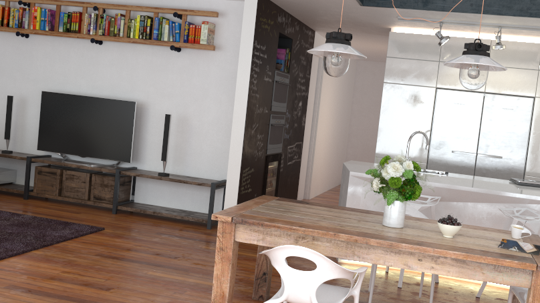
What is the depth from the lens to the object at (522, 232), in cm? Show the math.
Opposite edges: (511, 232), (531, 232)
Actual size across the view ≈ 12.5 cm
Size in the image = 531 − 511 = 20 px
Focal length ≈ 590 px
Distance = focal length × actual size / size in the image = 590 × 12.5 / 20 = 368.8 cm
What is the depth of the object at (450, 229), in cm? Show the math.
Opposite edges: (436, 223), (461, 226)
Actual size across the view ≈ 14.7 cm
Size in the image = √((461 − 436)² + (226 − 223)²) = 25 px
Distance = focal length × actual size / size in the image = 590 × 14.7 / 25 = 346.9 cm
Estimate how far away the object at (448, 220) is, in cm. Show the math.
Opposite edges: (437, 221), (461, 223)
Actual size across the view ≈ 14.3 cm
Size in the image = √((461 − 437)² + (223 − 221)²) = 24 px
Distance = focal length × actual size / size in the image = 590 × 14.3 / 24 = 351.5 cm
